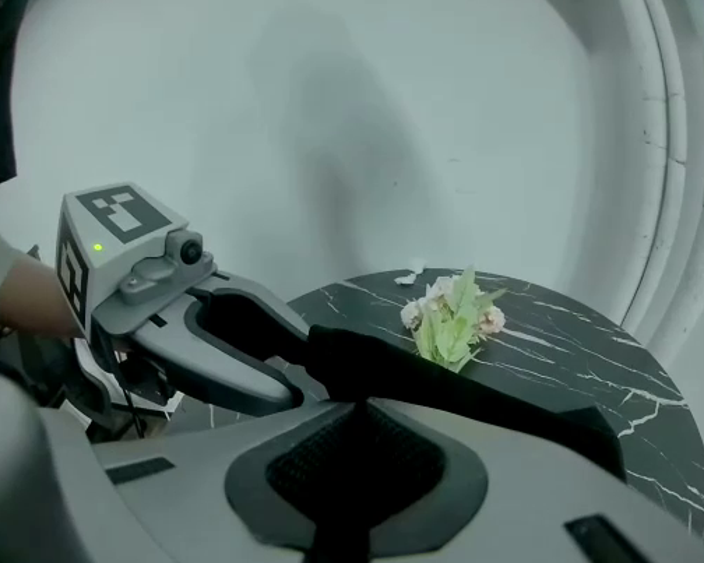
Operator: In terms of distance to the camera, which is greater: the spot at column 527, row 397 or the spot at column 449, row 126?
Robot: The spot at column 449, row 126.
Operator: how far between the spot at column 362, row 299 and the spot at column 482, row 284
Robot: 29 centimetres.
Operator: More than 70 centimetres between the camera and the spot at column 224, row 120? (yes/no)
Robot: No.
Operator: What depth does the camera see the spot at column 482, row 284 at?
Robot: 45 centimetres.
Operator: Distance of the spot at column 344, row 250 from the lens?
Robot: 55 centimetres.
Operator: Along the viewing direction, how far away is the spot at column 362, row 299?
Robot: 46 centimetres.
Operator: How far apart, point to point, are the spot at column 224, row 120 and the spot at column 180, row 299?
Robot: 51 centimetres.
